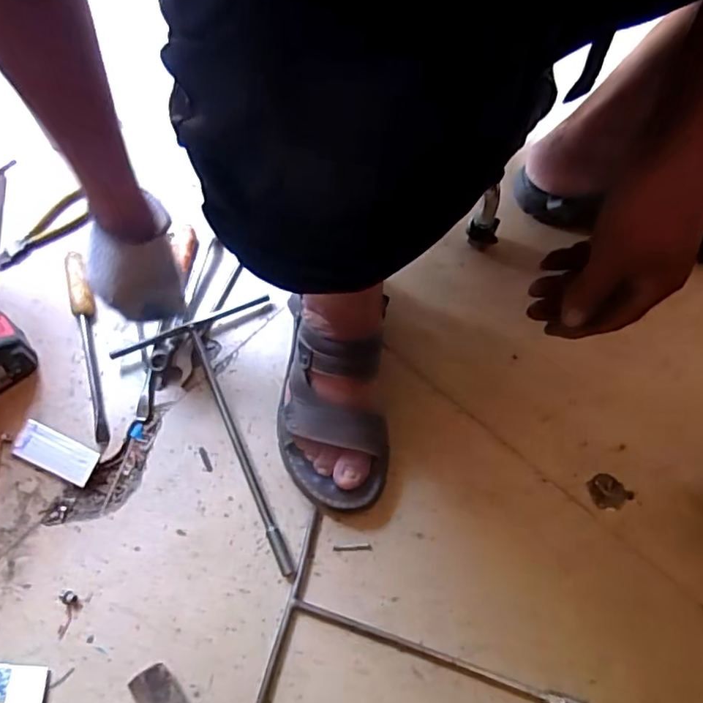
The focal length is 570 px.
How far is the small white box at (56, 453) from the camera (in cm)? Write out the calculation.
Edges: (17, 434), (93, 472)
Actual span across the line of sight ≈ 9.3 cm
Span in pixels = √((93 - 17)² + (472 - 434)²) = 85 px
Depth = focal length · actual span / span in pixels = 570 · 9.3 / 85 = 62.4 cm
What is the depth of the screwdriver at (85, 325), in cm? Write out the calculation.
Edges: (71, 251), (107, 447)
Actual span across the line of sight ≈ 23.6 cm
Span in pixels = √((107 - 71)² + (447 - 251)²) = 199 px
Depth = focal length · actual span / span in pixels = 570 · 23.6 / 199 = 67.6 cm
